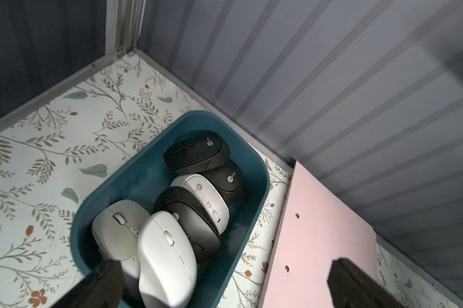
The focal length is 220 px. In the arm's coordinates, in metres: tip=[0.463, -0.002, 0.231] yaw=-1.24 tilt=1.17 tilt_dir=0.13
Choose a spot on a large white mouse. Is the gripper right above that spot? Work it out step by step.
Large white mouse: pixel (165, 255)
Going straight down, the gripper lands at: (146, 301)
Offset right in the picture ≈ 0.006 m
Offset up in the picture ≈ 0.035 m
Picture right, in the arm's axes = (cos(yaw), sin(yaw)) = (cos(-1.24), sin(-1.24)) = (0.325, -0.946)
Picture up, in the arm's axes = (-sin(yaw), cos(yaw)) = (0.946, 0.325)
Move = offset right * picture right + offset up * picture up = 0.006 * (0.325, -0.946) + 0.035 * (0.946, 0.325) = (0.035, 0.006) m
Goal = tip + move = (0.463, -0.002) + (0.035, 0.006) = (0.498, 0.004) m
Length of the move = sqrt(0.035^2 + 0.006^2) = 0.036 m
Lined up (within 0.02 m)? 0.036 >= 0.02, so no
